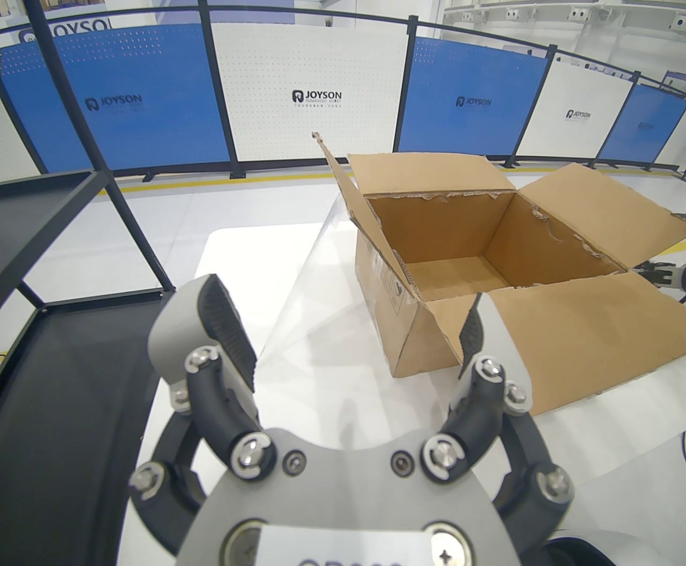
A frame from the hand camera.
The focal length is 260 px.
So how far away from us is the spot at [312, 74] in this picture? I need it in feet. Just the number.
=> 6.5
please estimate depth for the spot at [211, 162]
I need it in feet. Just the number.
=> 7.3
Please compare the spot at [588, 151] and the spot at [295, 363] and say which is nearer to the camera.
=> spot at [295, 363]
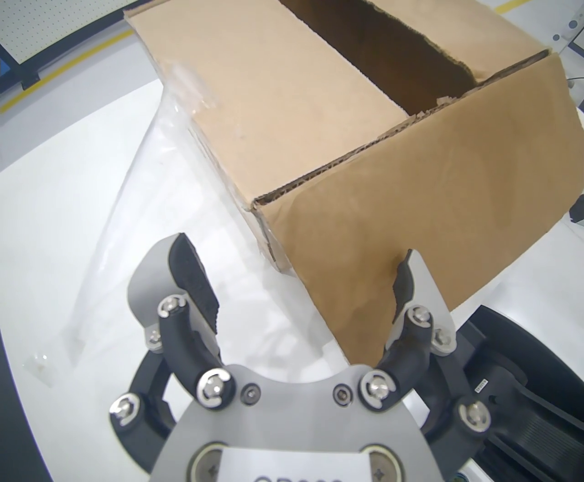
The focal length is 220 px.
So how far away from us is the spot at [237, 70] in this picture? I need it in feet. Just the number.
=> 0.5
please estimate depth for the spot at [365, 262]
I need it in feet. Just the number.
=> 0.4
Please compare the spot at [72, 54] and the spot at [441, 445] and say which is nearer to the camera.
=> spot at [441, 445]
